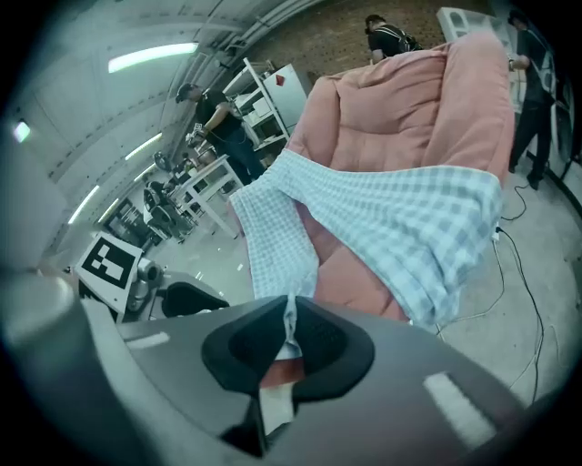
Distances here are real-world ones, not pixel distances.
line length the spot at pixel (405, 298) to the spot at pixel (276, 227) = 44.6 centimetres.
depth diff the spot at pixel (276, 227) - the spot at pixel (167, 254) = -194.3 centimetres.
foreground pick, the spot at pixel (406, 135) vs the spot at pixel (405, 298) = The spot at pixel (405, 298).
